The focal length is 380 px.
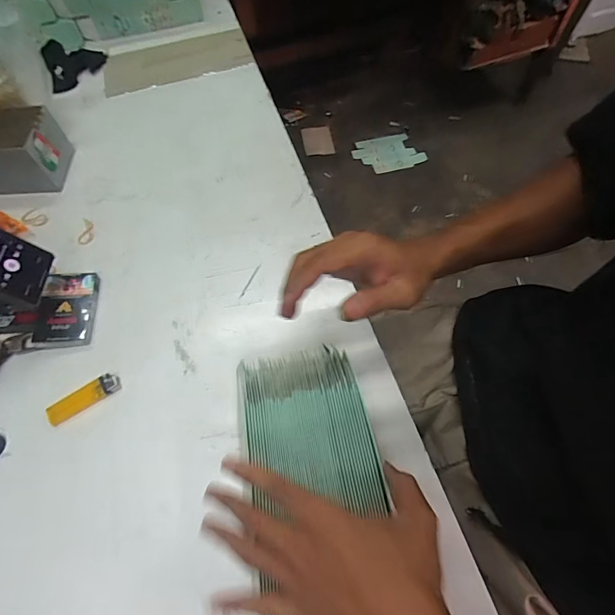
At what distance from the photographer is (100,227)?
56.5 centimetres

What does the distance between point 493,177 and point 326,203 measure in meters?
0.665

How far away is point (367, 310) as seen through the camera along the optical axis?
289 millimetres

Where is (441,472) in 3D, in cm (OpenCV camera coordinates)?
(15.4, 18.8, 43.4)

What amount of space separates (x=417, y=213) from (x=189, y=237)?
1.095m

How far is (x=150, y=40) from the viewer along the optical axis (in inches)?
31.23

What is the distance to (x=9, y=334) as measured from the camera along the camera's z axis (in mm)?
488

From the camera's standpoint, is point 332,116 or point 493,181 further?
point 332,116

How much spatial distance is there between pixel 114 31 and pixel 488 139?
4.312 ft

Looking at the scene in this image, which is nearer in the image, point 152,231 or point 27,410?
point 27,410

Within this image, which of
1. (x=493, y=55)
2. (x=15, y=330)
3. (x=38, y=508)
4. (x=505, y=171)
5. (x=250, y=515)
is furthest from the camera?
(x=505, y=171)

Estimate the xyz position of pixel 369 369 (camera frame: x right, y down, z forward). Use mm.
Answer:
(74, 74, 451)

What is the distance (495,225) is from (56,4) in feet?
3.122

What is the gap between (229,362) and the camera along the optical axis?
46.0cm

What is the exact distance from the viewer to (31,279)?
1.454 feet

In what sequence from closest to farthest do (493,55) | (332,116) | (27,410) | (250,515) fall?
(250,515)
(27,410)
(493,55)
(332,116)

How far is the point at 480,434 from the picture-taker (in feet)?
1.410

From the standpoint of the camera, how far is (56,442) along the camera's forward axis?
42.3cm

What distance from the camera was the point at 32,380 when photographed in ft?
1.495

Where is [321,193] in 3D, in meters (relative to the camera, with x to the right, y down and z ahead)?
(0.053, -0.438, 1.455)

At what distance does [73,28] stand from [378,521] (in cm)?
105.4

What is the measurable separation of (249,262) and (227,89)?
0.387 m

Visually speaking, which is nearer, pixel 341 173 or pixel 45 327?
pixel 45 327
